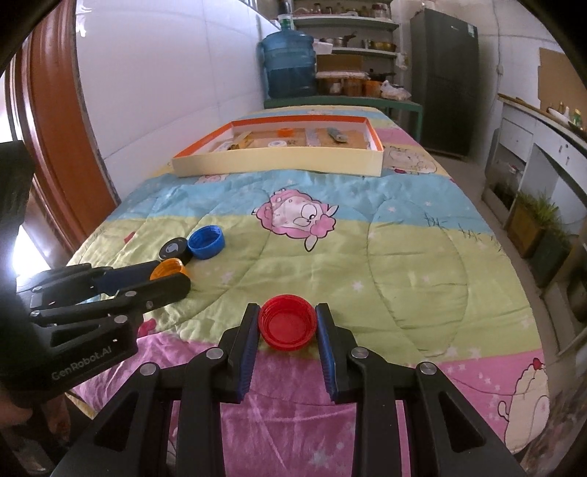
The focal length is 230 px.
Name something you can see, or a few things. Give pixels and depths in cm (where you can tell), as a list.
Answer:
- red cap (287, 327): 11.4 cm
- orange cap (169, 268)

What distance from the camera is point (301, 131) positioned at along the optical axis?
0.408 metres

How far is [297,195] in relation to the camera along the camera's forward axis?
229 millimetres

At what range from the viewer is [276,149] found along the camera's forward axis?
0.254 meters

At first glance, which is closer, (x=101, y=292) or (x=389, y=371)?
(x=389, y=371)

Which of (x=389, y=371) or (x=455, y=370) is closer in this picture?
(x=389, y=371)

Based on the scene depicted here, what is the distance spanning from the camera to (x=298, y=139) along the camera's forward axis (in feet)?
1.185

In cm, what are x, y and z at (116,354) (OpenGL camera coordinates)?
(-7.2, -4.3, -6.7)

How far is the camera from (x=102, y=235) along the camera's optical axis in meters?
0.223

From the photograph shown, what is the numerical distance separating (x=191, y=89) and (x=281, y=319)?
59.7 centimetres

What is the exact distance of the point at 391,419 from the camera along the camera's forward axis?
0.141ft

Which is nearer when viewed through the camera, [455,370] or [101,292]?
[455,370]

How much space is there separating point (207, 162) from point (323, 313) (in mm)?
270

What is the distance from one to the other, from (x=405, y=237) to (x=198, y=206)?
0.694ft

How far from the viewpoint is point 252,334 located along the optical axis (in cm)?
9.7

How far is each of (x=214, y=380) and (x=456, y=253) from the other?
19.2 cm

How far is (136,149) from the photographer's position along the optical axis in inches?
12.36

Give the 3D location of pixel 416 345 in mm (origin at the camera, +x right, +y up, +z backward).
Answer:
(73, -54, -107)
